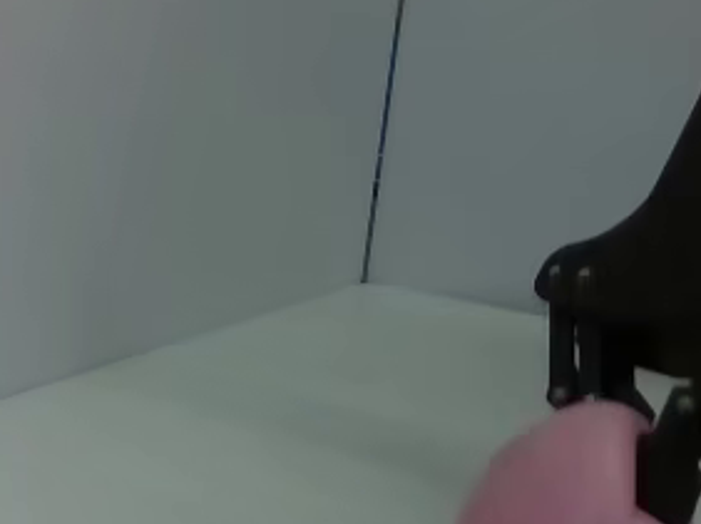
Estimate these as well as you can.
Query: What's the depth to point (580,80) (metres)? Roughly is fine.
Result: Looks like 0.90 metres.
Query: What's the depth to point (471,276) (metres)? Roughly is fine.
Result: Looks like 0.94 metres.
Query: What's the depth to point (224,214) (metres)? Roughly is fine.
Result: Looks like 0.80 metres.
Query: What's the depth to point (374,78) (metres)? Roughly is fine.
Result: Looks like 0.92 metres.
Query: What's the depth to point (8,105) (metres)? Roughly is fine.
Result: Looks like 0.64 metres.
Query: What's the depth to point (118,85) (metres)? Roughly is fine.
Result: Looks like 0.70 metres.
